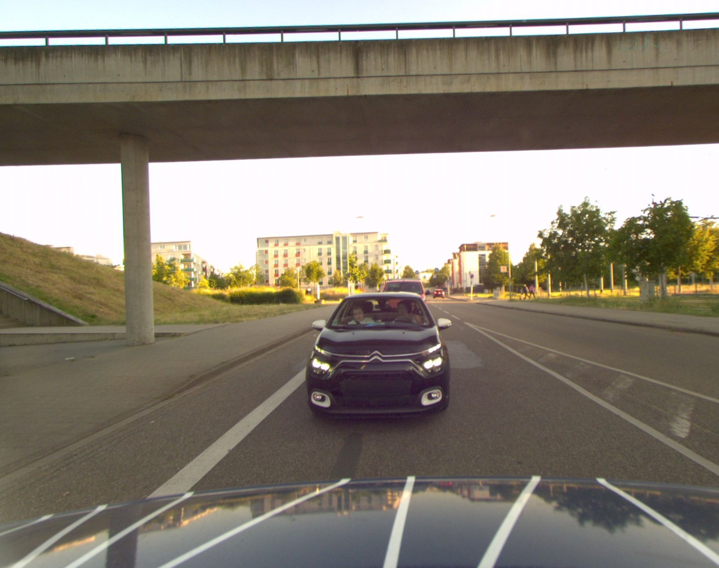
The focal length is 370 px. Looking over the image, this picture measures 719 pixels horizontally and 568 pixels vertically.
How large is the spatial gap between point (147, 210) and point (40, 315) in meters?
9.03

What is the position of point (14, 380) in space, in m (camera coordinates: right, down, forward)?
(-6.07, 1.74, 7.62)

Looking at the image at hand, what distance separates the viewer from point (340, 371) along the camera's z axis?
156 inches

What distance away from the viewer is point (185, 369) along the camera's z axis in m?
7.85

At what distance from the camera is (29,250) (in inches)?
923

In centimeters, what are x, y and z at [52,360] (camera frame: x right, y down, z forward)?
(-712, 183, 992)

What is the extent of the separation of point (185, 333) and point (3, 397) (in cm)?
731

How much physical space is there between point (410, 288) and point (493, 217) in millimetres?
23228

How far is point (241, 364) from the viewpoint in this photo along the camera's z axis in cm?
819

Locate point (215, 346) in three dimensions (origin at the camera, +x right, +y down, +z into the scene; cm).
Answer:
(-376, 172, 1067)

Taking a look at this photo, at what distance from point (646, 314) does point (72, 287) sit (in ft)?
91.8

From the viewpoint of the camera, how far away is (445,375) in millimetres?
4044

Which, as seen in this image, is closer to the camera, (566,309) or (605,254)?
(566,309)

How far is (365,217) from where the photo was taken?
123ft

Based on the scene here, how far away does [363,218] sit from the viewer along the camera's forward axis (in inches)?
1476

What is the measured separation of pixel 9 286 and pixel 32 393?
14.1m

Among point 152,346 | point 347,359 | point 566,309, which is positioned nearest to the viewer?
point 347,359

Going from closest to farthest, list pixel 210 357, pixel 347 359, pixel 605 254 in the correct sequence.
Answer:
pixel 347 359, pixel 210 357, pixel 605 254

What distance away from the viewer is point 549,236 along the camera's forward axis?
27.1 meters

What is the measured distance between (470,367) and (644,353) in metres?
4.54

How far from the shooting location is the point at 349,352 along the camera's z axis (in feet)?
14.2

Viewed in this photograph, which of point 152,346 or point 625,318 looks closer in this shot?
point 152,346

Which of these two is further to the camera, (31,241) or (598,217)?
(31,241)
